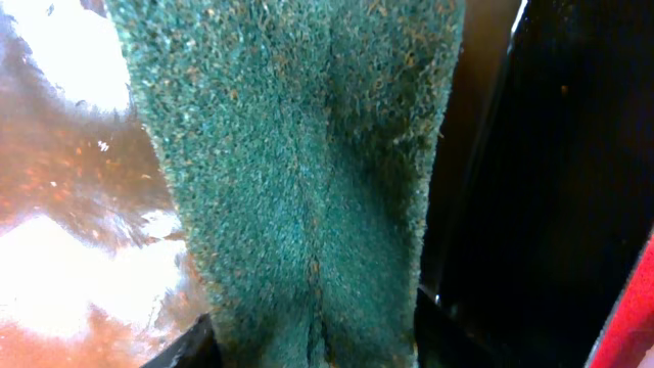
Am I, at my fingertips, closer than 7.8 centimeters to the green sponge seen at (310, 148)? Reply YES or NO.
YES
